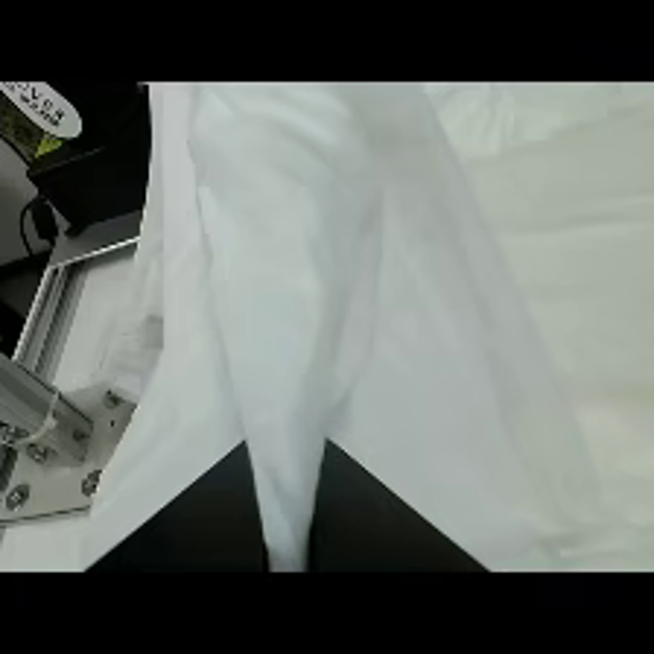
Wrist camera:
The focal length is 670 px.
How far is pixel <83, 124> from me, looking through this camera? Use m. 0.559 meters from the camera.
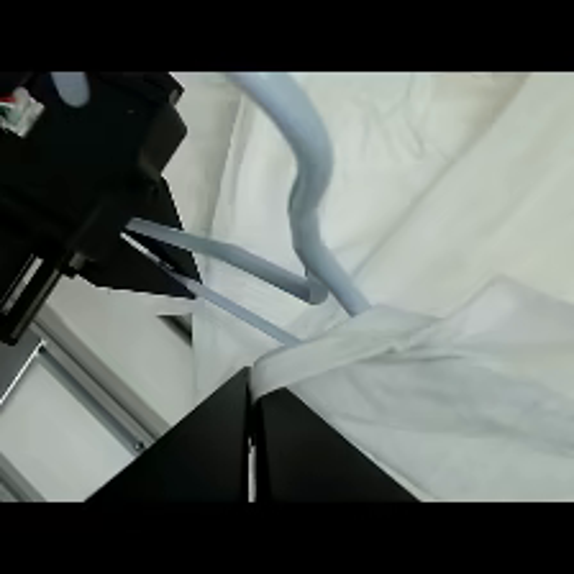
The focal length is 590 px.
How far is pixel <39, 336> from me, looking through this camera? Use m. 0.517 meters from the camera.
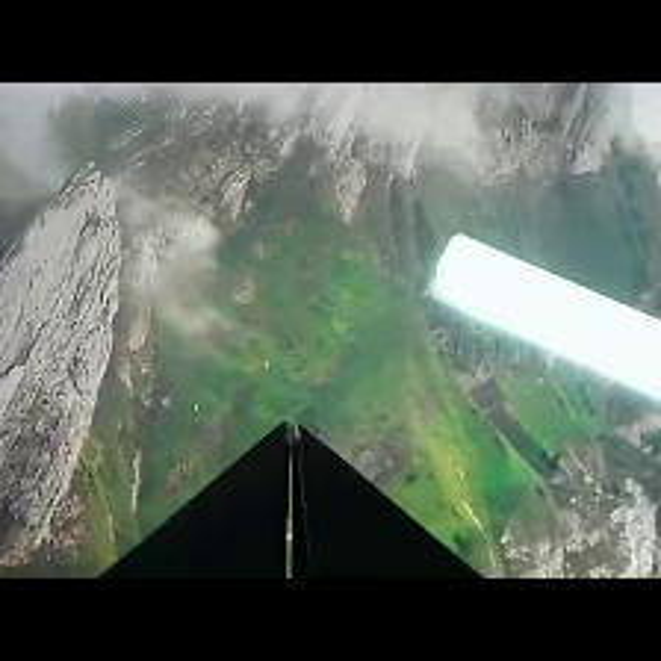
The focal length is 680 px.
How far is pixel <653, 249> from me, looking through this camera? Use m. 0.394 meters from the camera.
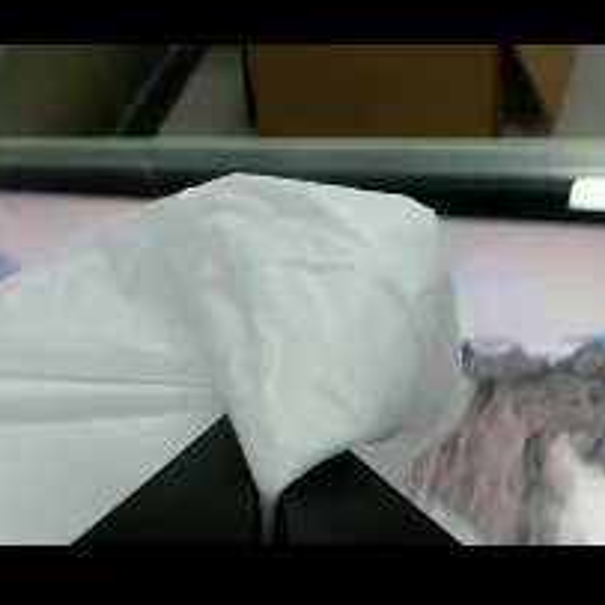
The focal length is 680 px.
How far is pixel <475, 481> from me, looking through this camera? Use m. 0.634 meters from the camera.
